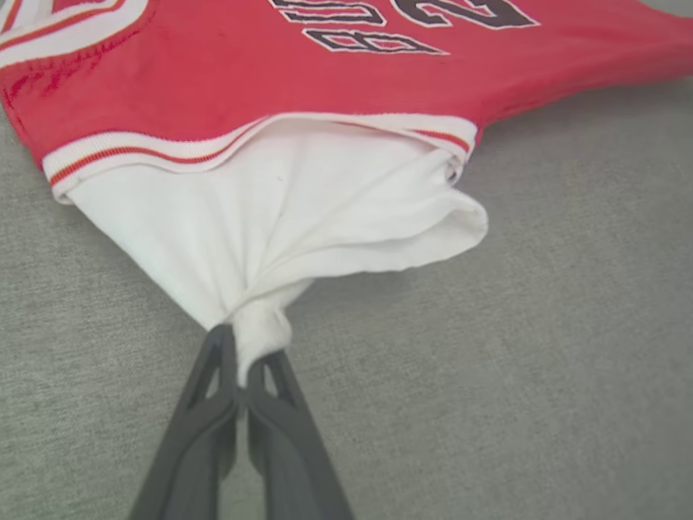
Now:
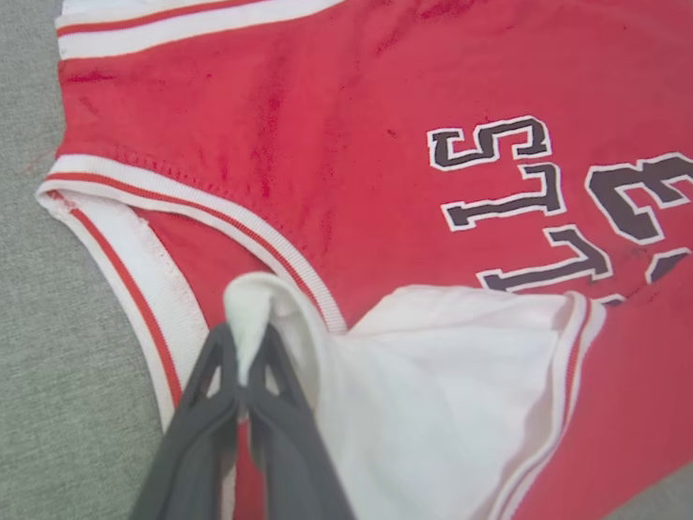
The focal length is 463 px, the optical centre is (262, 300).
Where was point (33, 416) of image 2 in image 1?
[6, 216]
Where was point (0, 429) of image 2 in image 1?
out of view
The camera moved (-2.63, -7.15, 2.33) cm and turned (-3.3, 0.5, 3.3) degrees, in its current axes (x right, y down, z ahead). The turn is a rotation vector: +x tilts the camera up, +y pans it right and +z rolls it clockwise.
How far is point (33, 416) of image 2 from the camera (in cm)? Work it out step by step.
Same point in image 1: (6, 216)
Lens distortion: small
Without the rotation = (6, 216) rotated by (3.3, -0.5, -3.3) degrees = (-8, 203)
Parallax in y = 203 - 416 = -213 px
Pixels from centre = 203 - 300 = -97 px
Depth = (focal length * move down - pixels from centre * move ahead) / parallax = (463 * (-7.15) - (-97) * 2.33) / (-213) = (-3310.45 - (-226.01)) / (-213) = -3084.44 / (-213) = 14.5 cm
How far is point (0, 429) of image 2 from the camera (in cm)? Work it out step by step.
Same point in image 1: out of view, so can't triangulate
Depth ~ 14.0 cm
